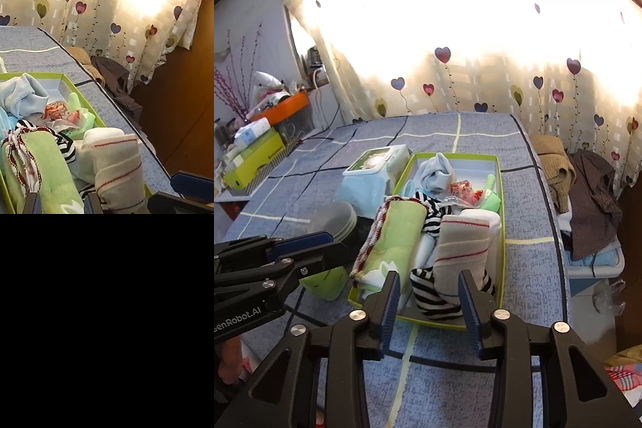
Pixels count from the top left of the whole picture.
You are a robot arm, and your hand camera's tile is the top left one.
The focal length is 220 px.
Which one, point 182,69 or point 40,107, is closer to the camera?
point 40,107

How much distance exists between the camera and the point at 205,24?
0.89 m

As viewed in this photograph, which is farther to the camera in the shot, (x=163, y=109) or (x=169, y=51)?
(x=163, y=109)

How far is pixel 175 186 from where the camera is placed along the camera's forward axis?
0.17 meters

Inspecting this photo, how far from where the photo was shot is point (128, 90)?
114.4 cm

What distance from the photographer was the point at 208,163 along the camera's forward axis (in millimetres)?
936

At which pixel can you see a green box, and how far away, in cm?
(4, 186), 17.3 cm

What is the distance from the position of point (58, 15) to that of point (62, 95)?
0.44 m

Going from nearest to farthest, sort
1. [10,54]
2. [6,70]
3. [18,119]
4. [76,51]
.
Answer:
1. [18,119]
2. [6,70]
3. [10,54]
4. [76,51]

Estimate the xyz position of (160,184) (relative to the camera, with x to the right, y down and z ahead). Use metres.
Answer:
(0.082, 0.108, 0.302)

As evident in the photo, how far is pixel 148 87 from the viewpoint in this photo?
3.695 feet

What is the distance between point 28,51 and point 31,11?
27.5 centimetres

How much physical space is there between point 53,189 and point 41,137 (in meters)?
0.06

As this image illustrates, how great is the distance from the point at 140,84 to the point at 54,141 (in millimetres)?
989

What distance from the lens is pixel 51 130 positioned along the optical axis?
234 millimetres

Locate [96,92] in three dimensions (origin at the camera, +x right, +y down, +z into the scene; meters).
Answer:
(-0.019, -0.028, 0.415)

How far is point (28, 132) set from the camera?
7.81 inches

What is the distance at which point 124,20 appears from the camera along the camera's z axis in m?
0.91
